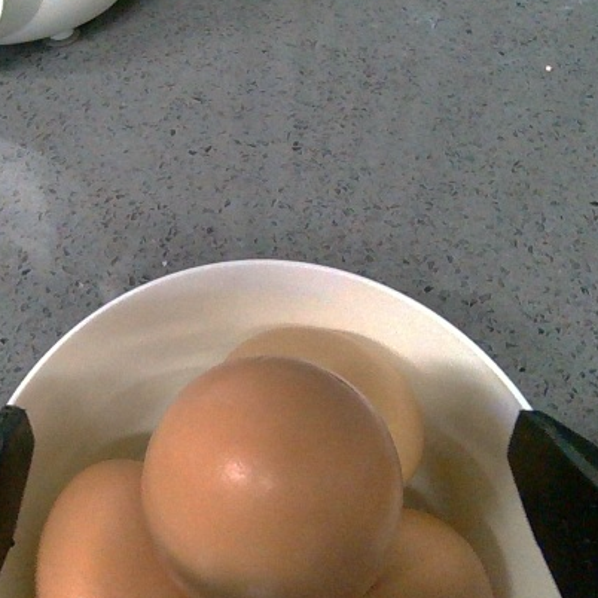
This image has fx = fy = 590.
The lateral move that lines the hand up with the bowl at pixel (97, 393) is 3.6 centimeters left.
The forward distance from the fingertips along the tool axis to the bowl is 3.6 centimeters.
